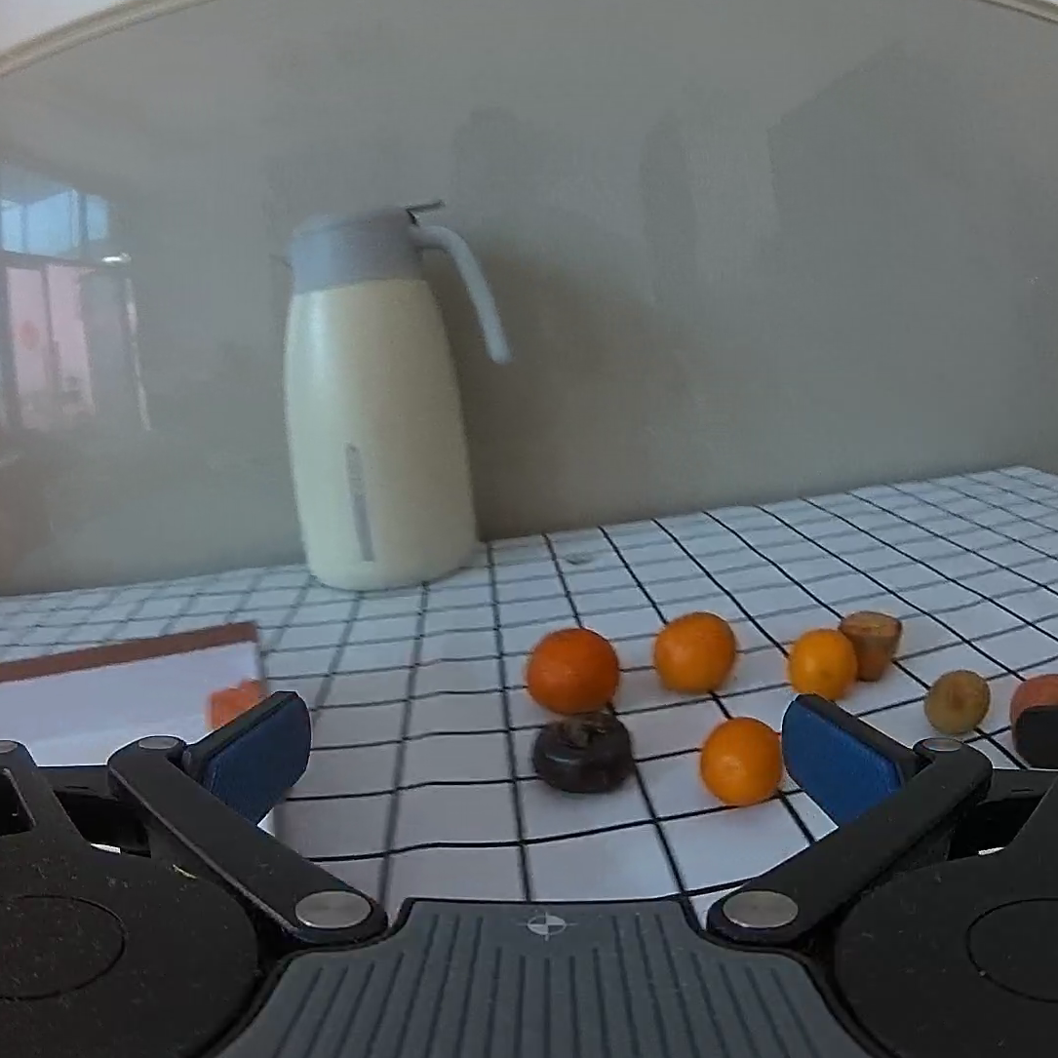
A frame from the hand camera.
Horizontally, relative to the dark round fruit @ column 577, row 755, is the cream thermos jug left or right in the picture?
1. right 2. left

2. left

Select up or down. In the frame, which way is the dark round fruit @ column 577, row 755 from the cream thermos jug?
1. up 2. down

2. down

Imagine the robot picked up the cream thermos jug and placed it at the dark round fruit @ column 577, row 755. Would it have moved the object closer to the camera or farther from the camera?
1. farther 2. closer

2. closer

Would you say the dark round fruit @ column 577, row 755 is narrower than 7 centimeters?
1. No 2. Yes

2. Yes

